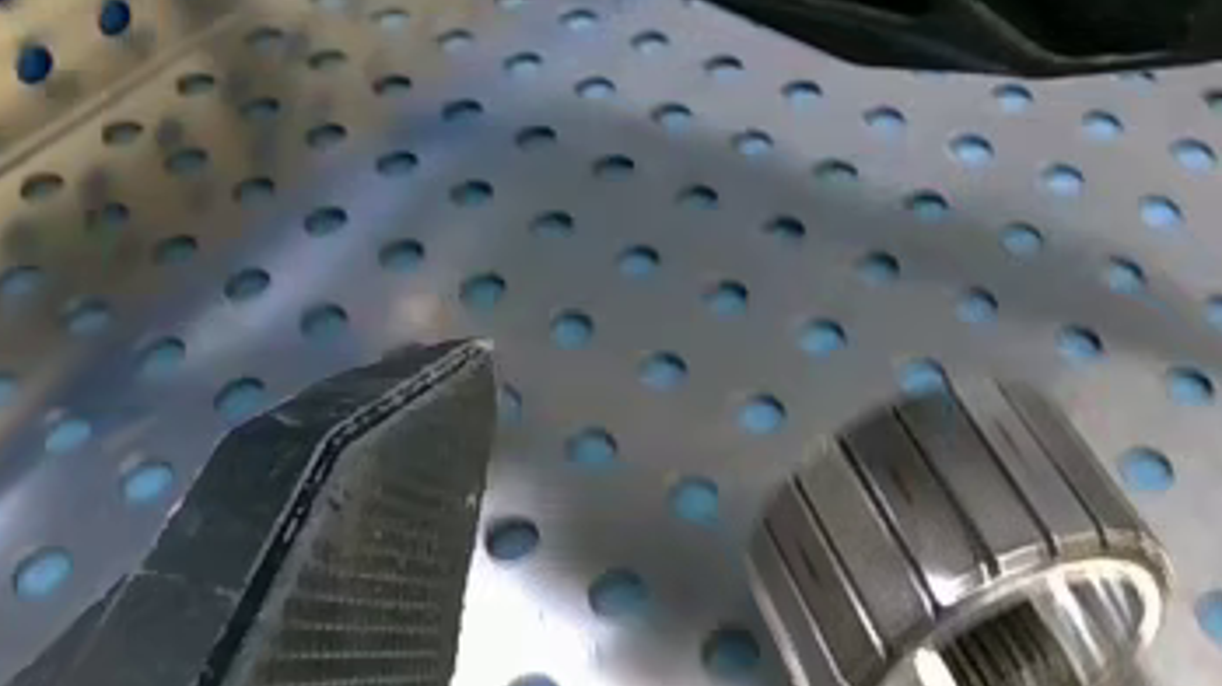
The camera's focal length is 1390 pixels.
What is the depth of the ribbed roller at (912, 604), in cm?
12.6
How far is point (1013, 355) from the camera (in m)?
0.186
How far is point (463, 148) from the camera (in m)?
0.220
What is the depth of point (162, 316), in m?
0.194
